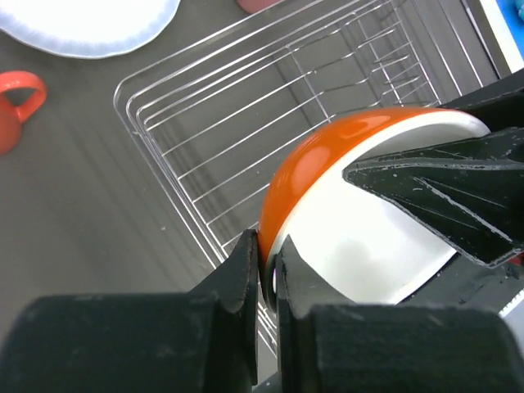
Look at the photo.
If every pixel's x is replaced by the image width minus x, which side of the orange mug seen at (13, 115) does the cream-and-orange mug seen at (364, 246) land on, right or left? left
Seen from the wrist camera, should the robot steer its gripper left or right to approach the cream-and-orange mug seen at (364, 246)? right
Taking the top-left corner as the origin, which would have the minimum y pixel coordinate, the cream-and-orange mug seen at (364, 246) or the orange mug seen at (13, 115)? the orange mug
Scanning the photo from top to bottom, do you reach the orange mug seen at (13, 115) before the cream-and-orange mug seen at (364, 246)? yes
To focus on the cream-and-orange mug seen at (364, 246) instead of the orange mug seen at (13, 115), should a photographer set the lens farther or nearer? nearer
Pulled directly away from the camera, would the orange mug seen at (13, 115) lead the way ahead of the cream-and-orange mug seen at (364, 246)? yes
